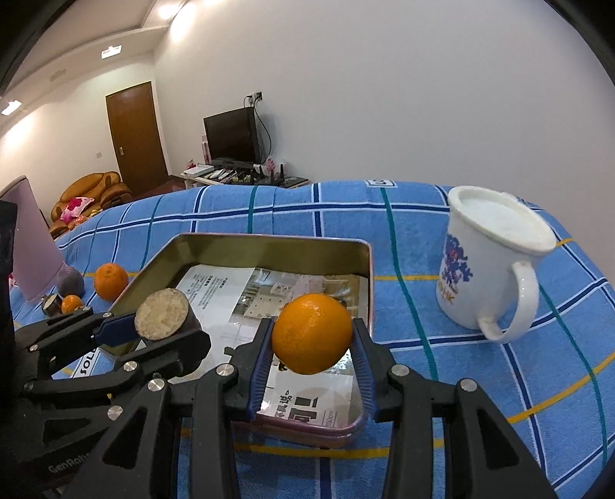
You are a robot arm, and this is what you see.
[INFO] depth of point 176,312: 11.3 cm.
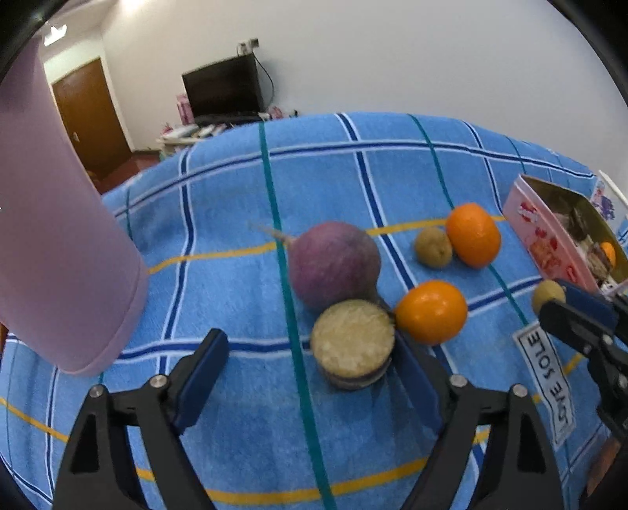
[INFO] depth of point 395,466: 8.0 cm.
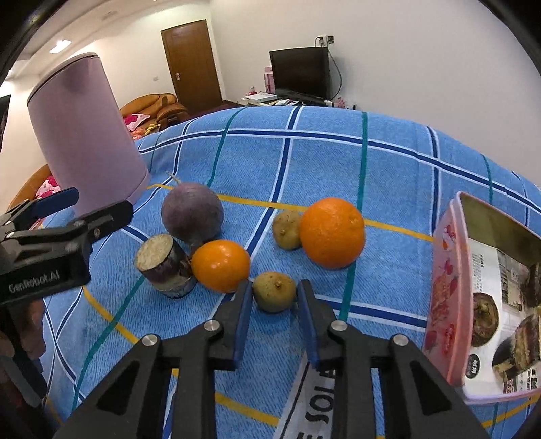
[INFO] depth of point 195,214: 14.2 cm.
